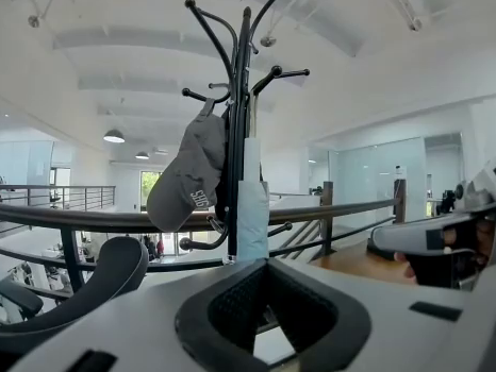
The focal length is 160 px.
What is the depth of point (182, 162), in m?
0.30
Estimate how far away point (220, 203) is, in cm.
36.7
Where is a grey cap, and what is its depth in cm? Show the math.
Position in the image: (186, 186)
Edges: (175, 158), (217, 182)
Span in the image = √((217 - 175)² + (182 - 158)²) = 48 px
Real span ≈ 10.1 cm
Distance = focal length · real span / span in the image = 160 · 10.1 / 48 = 33.7 cm
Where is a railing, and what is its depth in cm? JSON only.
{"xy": [326, 210], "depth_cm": 103.7}
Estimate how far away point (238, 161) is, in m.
0.37
